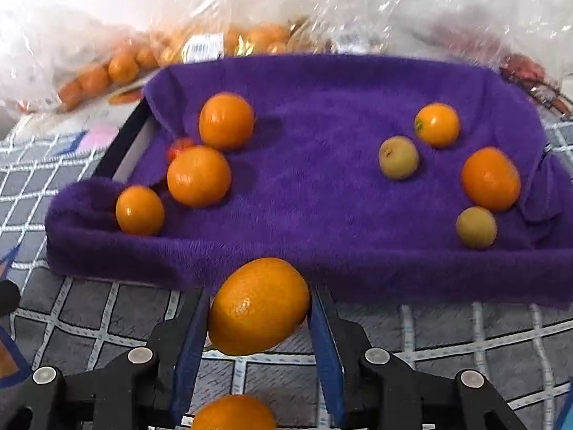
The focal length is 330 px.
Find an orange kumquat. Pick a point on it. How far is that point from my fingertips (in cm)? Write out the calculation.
Where the fingertips would meet: at (261, 302), depth ≈ 12.9 cm
Orange kumquat: at (259, 305), depth ≈ 9.9 cm
Forward = object depth - fingertip depth = 9.9 - 12.9 = -3.0 cm
Right of the fingertips ≈ -0.1 cm
Down from the fingertips ≈ -0.7 cm
Straight-line distance = √(forward² + right² + down²) = √((-3.0)² + (-0.1)² + (-0.7)²) = 3.1 cm
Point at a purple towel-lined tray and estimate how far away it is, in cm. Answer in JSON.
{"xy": [316, 260], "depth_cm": 14.3}
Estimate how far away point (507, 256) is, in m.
0.12
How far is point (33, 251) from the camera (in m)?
0.21
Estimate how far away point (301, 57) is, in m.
0.27
